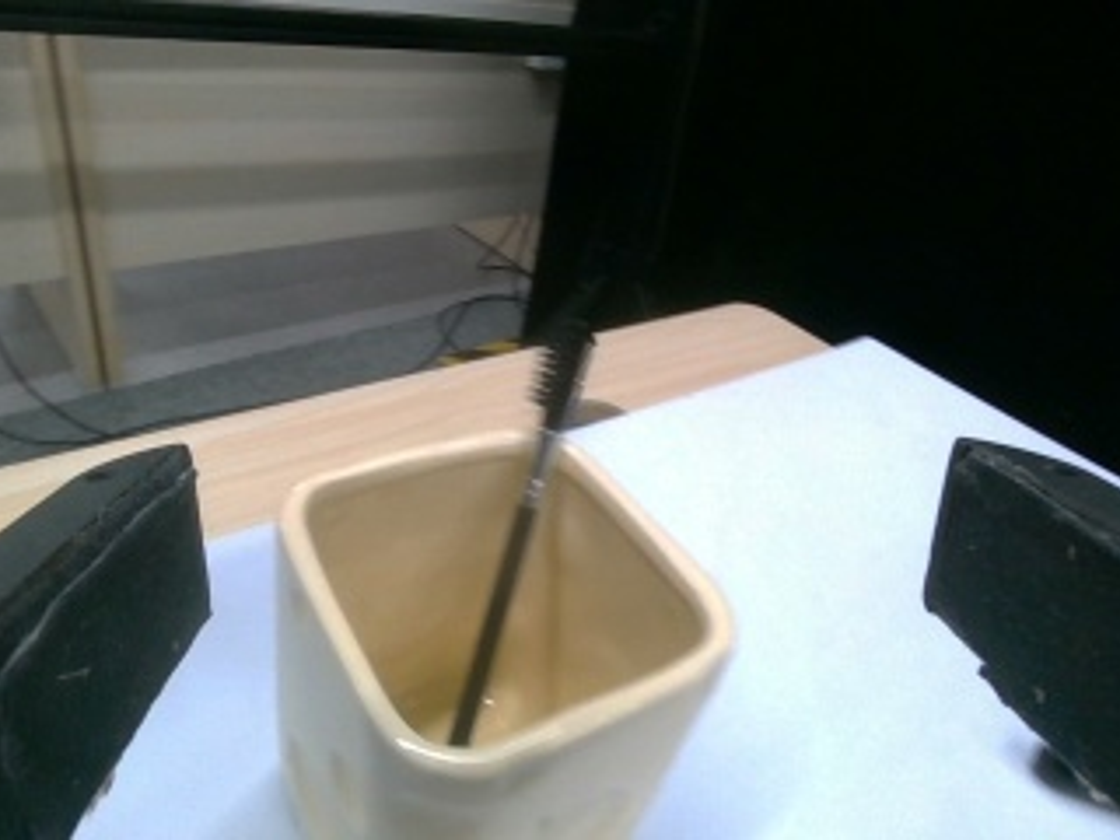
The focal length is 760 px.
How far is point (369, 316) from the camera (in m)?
1.829
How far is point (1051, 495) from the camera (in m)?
0.075
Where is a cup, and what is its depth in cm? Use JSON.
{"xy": [617, 642], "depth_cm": 19.7}
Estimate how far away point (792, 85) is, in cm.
117.1
